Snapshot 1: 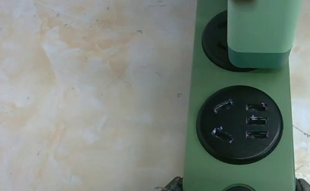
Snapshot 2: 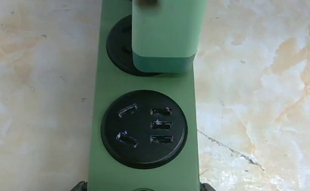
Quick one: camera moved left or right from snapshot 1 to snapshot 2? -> right
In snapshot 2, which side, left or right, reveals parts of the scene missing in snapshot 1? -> right
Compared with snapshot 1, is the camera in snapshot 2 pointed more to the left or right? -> right
